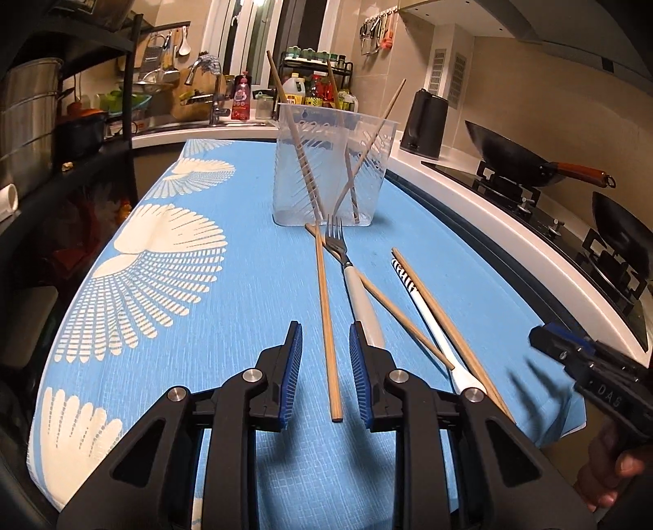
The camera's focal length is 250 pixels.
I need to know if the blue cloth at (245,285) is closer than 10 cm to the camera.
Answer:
No.
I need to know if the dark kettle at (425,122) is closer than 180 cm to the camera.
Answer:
Yes.
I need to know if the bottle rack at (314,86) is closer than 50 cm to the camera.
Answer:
No.
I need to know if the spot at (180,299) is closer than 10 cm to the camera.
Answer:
No.
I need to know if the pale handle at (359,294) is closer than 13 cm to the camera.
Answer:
No.
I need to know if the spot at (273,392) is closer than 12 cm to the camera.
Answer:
Yes.
